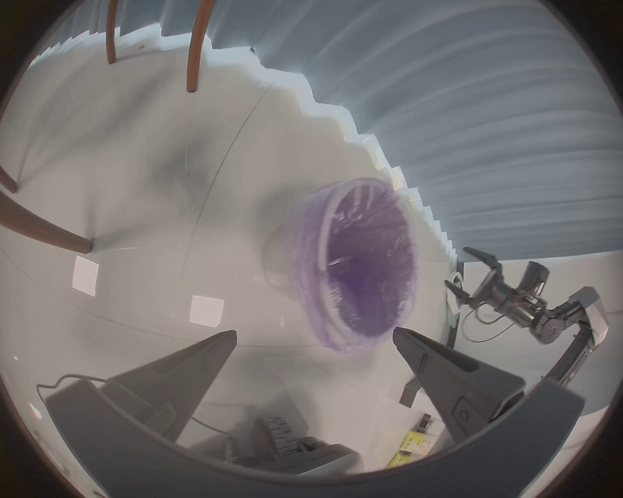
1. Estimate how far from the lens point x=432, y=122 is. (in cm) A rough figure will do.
44
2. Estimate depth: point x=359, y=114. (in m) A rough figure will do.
0.52
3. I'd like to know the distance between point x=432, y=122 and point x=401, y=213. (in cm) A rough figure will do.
52
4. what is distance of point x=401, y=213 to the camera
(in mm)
278
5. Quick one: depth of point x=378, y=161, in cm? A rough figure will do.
68
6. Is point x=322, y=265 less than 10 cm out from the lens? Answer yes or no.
No
